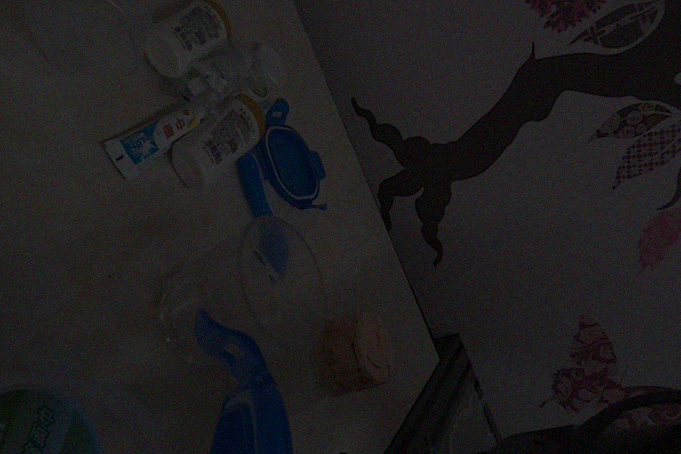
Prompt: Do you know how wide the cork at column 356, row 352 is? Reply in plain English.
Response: The span of the cork at column 356, row 352 from edge to edge is 5.7 cm.

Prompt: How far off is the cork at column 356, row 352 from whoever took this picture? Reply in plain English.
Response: The z-distance from the camera to the cork at column 356, row 352 is 32.3 cm.

